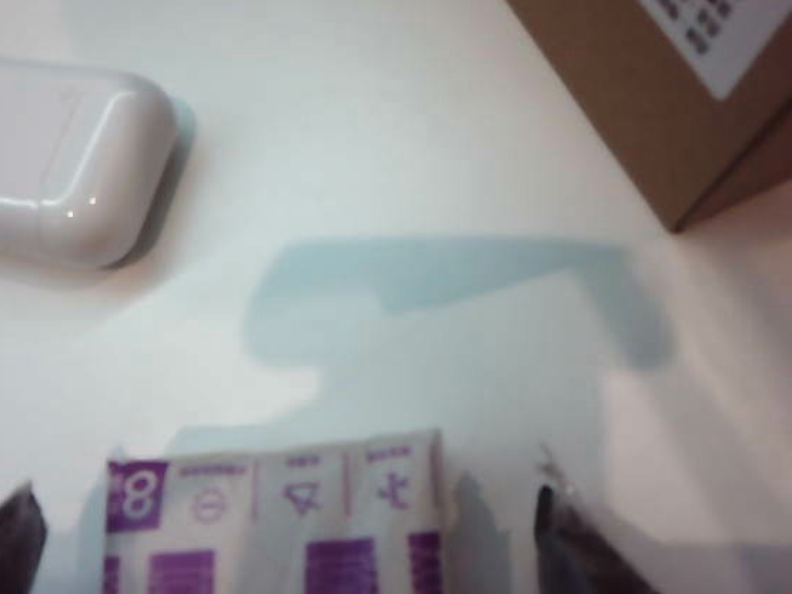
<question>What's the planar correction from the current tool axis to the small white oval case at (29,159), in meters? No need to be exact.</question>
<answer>Go 0.05 meters to the left and 0.03 meters up.</answer>
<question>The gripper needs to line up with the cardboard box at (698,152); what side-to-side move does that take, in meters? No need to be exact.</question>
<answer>Maybe 0.07 meters to the right.</answer>
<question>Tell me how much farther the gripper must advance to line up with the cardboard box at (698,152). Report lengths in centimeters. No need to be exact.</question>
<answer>Estimated 4 centimeters.</answer>
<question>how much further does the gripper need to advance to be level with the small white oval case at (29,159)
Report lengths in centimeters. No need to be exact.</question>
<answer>The small white oval case at (29,159): 5 centimeters.</answer>
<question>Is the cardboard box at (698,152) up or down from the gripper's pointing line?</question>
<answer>In the gripper frame, the vertical direction toward the cardboard box at (698,152) is up.</answer>
